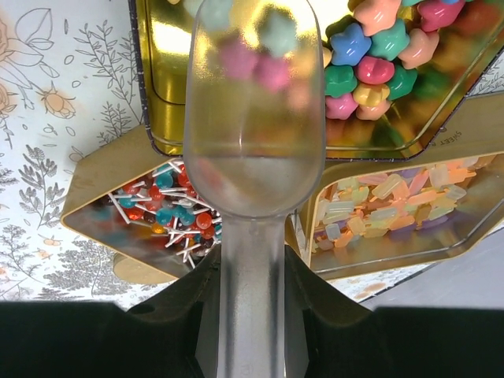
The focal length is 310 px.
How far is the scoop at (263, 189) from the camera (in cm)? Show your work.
Actual size: about 4.3 cm
Opposite edges: (195, 189), (313, 189)
Size in the image = 313 - 195 = 118 px
Depth = focal length * actual size / size in the image = 310 * 4.3 / 118 = 11.3 cm
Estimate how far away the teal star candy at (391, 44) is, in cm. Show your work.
Actual size: about 1.7 cm
Opposite edges: (382, 30), (398, 55)
Size in the image = sqrt((398 - 382)^2 + (55 - 30)^2) = 30 px
Depth = focal length * actual size / size in the image = 310 * 1.7 / 30 = 17.6 cm
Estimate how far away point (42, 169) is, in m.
0.244
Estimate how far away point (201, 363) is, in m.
0.065
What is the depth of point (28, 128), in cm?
21.1
